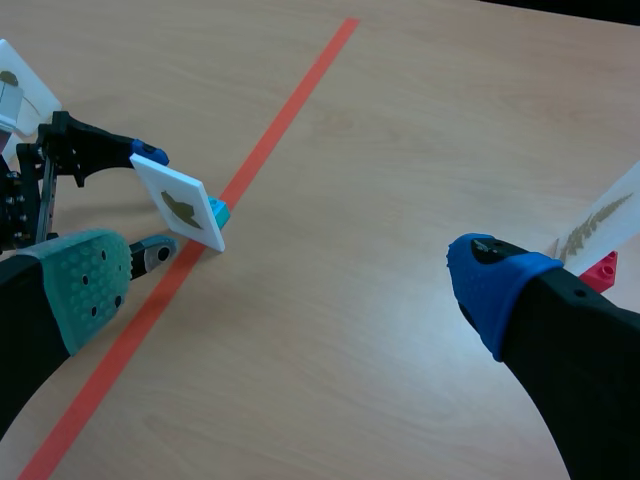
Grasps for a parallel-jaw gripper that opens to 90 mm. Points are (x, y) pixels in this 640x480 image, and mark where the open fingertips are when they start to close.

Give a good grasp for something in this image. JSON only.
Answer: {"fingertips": [[157, 214], [192, 173]]}

